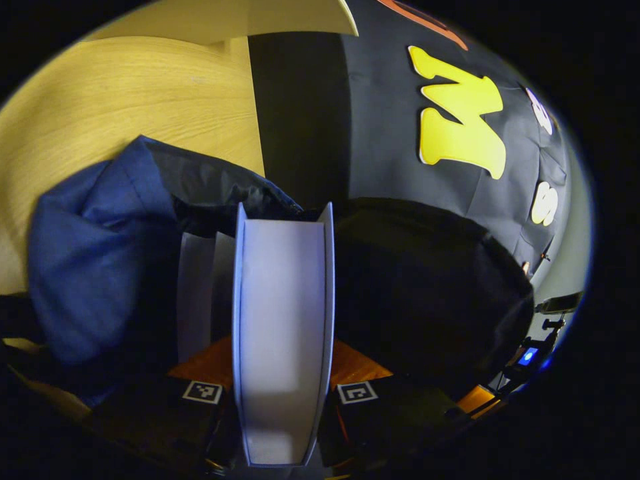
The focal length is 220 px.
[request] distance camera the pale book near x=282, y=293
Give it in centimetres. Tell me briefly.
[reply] Roughly 8.5 cm from the viewpoint.
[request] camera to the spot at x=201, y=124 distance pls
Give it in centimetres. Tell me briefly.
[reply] Looks like 18.7 cm.
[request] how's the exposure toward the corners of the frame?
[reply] Very dark, with the corners falling off to black.
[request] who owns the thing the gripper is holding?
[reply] Can't tell from the photo.
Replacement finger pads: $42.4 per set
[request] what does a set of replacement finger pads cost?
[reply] $42.4 per set
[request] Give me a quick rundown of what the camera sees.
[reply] A thick, pale-covered book is held upright between orange and black gripper jaws carrying square printed markers. Behind it are dark blue and black fabric, a light wood-grain surface, and a dark sheet with a yellow letter M on it. The fisheye view fades to black around the edges.
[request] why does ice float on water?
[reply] Water expands as it freezes, so ice is less dense than liquid water.
